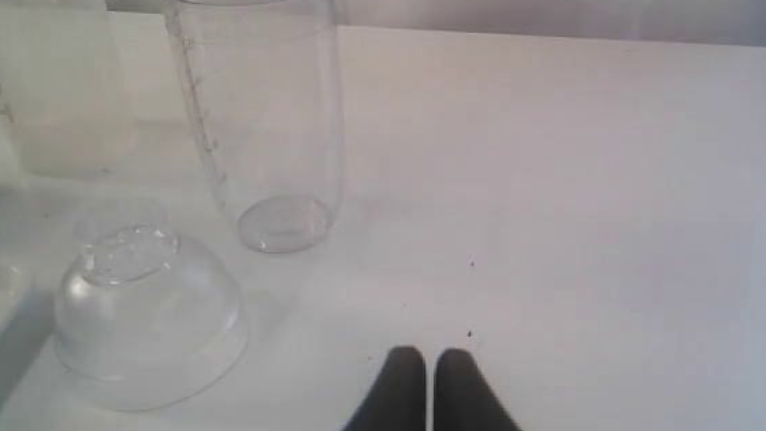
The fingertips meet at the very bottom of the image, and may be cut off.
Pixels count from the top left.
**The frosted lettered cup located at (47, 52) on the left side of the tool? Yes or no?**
yes

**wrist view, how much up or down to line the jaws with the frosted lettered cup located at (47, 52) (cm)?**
3.3 cm up

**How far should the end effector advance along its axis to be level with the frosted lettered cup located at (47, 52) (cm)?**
35.4 cm

